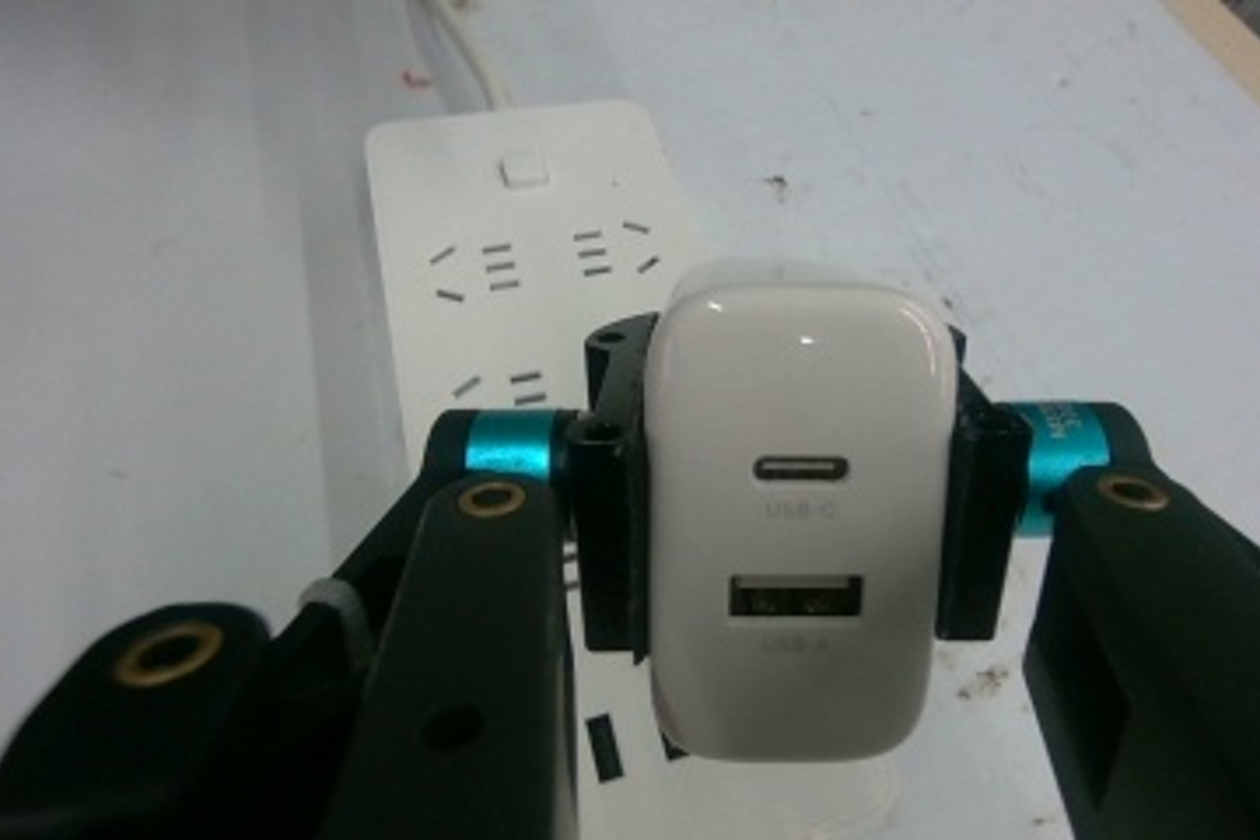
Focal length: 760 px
gripper opening for the white USB charger = 33 mm
the strip near column 491, row 229–the white USB charger near column 792, row 509 distance = 156 mm
the white USB charger size along longest axis = 58 mm
sensor-to-white USB charger distance = 87 mm
